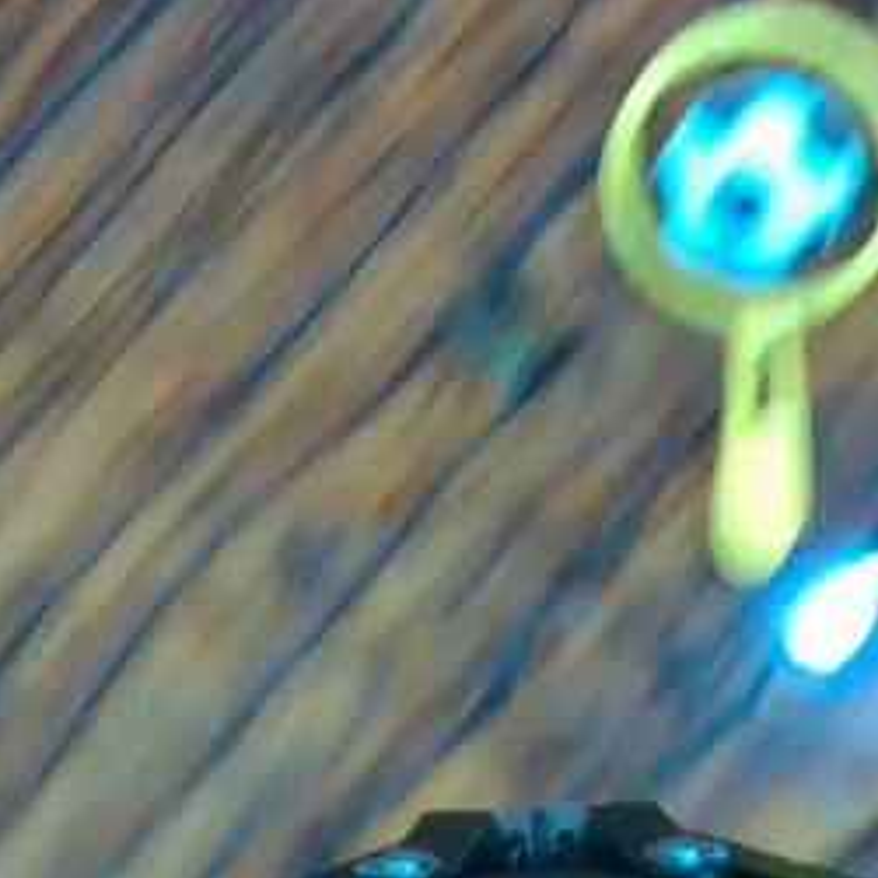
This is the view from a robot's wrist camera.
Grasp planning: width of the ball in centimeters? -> roughly 3.8 cm
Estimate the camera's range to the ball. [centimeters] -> roughly 30.8 cm
